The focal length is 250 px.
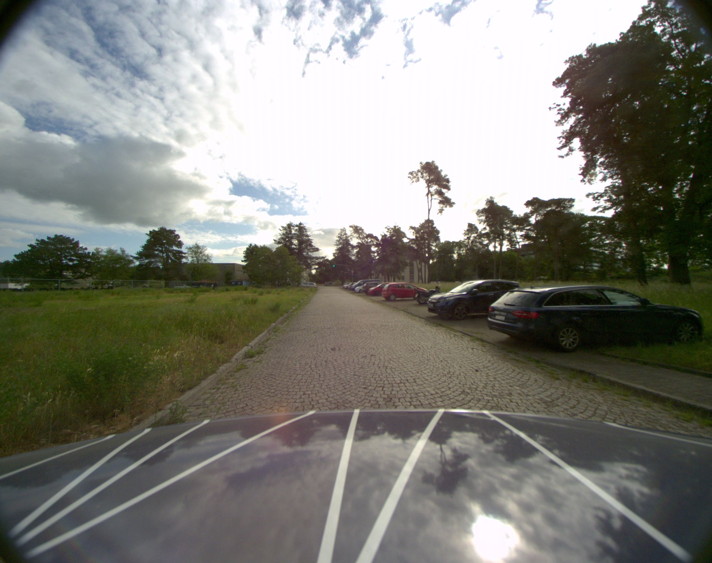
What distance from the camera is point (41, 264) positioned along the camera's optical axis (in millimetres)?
68475

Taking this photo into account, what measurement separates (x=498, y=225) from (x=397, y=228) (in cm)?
2682

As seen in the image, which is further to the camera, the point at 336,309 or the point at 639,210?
the point at 639,210

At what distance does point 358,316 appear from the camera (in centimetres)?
1226

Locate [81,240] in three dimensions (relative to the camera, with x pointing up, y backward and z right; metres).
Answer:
(13.52, -77.58, -85.66)

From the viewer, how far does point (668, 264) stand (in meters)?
23.5

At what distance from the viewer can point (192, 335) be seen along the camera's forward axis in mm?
6559

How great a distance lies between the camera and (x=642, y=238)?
19.4 m

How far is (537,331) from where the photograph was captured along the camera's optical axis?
5378 millimetres

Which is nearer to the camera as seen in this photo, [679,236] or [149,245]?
[679,236]

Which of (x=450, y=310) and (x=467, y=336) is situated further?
(x=450, y=310)

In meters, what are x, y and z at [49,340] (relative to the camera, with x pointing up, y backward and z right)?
(-1.24, -5.56, -6.84)

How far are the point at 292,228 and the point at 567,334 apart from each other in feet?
265

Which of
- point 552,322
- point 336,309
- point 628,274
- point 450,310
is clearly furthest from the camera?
point 628,274

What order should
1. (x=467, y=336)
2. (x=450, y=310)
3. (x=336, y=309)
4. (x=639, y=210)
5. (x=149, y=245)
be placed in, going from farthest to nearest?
1. (x=149, y=245)
2. (x=639, y=210)
3. (x=336, y=309)
4. (x=450, y=310)
5. (x=467, y=336)

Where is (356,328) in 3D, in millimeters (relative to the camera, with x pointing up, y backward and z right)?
(-1563, -8905, -44)

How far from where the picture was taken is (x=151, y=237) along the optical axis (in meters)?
74.1

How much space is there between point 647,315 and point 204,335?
34.1 feet

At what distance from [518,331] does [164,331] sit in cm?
869

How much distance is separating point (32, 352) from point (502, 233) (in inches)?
2514

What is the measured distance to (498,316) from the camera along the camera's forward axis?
6.21 meters

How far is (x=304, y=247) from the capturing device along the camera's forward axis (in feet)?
246

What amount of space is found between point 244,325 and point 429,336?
228 inches
